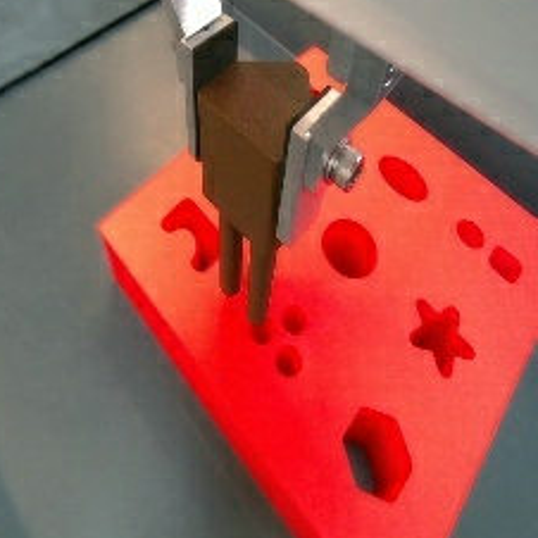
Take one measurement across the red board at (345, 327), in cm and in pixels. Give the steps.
Real size ~ 24.2 cm
Edges: (214, 419), (519, 207)
Size in pixels = sqrt((519 - 214)**2 + (419 - 207)**2) = 371 px
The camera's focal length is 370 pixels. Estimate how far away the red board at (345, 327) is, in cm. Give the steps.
Depth = focal length * real size / size in pixels = 370 * 24.2 / 371 = 24.1 cm
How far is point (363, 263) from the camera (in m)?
0.261
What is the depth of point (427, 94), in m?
0.331
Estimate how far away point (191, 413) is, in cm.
24.5
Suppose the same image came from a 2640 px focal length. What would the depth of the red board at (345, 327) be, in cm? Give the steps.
Depth = focal length * real size / size in pixels = 2640 * 24.2 / 371 = 172.2 cm
